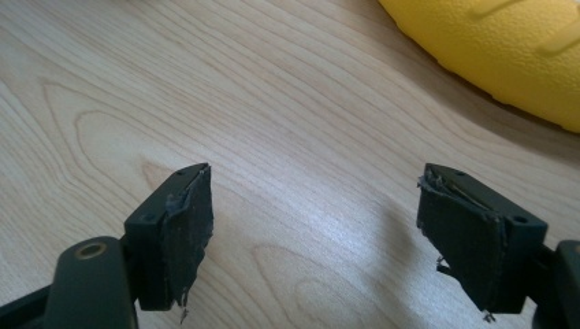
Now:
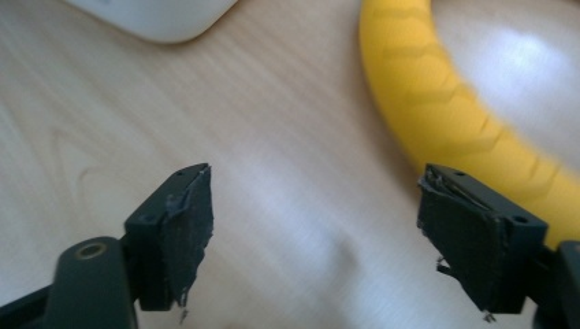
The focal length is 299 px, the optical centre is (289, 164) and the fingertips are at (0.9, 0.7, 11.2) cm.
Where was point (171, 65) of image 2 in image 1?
[157, 5]
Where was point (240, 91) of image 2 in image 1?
[234, 20]
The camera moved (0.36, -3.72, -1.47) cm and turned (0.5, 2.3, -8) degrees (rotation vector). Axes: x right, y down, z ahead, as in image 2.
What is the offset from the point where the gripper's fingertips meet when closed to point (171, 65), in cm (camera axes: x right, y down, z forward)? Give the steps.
In image 1: (157, 5)
Lens distortion: small
With the camera's turn undone = (157, 5) rotated by (-0.5, -2.3, 8) degrees = (167, -12)
Disparity in y = -12 − 65 = -77 px
Pixels from centre = -12 − 164 = -176 px
Depth = (focal length × move down − pixels from centre × move ahead) / disparity = (299 × (-3.72) − (-176) × (-1.47)) / (-77) = (-1112.28 − 258.72) / (-77) = -1371 / (-77) = 17.8 cm
Right of the camera = (x − centre x) × depth / focal length = (171 − 289) × 17.8 / 299 = -7.0 cm
Down from the camera = (y − centre y) × depth / focal length = (65 − 164) × 17.8 / 299 = -5.9 cm
Offset = (right, down, depth) − fingertips = (-7.0, -5.9, 17.8) − (0.9, 0.7, 11.2) = (-7.9, -6.6, 6.6) cm
Between the fingers? no
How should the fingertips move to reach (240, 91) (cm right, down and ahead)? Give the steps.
In image 1: (234, 20)
Lens distortion: small
With the camera's turn undone = (234, 20) rotated by (-0.5, -2.3, 8) degrees = (242, 15)
Disparity in y = 15 − 91 = -76 px
Pixels from centre = 15 − 164 = -149 px
Depth = (focal length × move down − pixels from centre × move ahead) / disparity = (299 × (-3.72) − (-149) × (-1.47)) / (-76) = (-1112.28 − 219.03) / (-76) = -1331.31 / (-76) = 17.5 cm
Right of the camera = (x − centre x) × depth / focal length = (240 − 289) × 17.5 / 299 = -2.9 cm
Down from the camera = (y − centre y) × depth / focal length = (91 − 164) × 17.5 / 299 = -4.3 cm
Offset = (right, down, depth) − fingertips = (-2.9, -4.3, 17.5) − (0.9, 0.7, 11.2) = (-3.8, -5.0, 6.3) cm
Between the fingers? no
